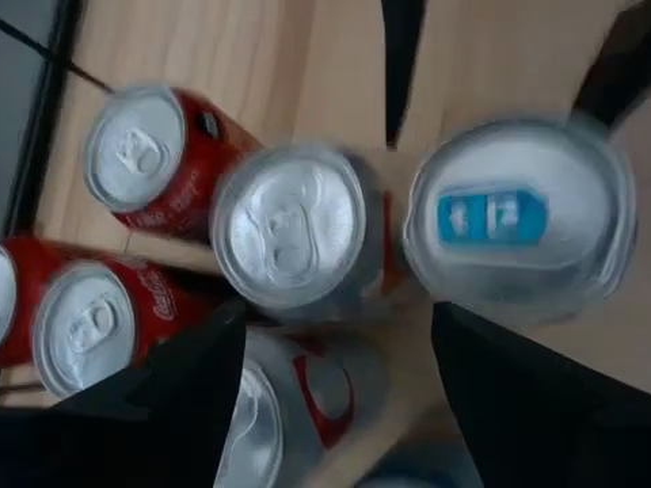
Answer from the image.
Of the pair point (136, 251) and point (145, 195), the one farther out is point (136, 251).
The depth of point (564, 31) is 27.8 centimetres.
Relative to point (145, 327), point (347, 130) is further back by 15.9 centimetres.
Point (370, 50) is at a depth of 32.3 centimetres.
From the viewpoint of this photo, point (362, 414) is 19.4 centimetres away.
